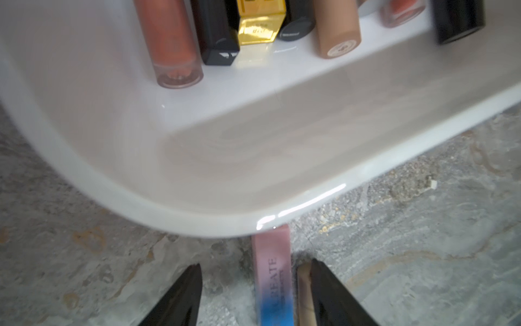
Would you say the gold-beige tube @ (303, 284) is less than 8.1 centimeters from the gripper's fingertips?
Yes.
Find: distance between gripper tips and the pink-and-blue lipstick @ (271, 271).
0.9 centimeters.
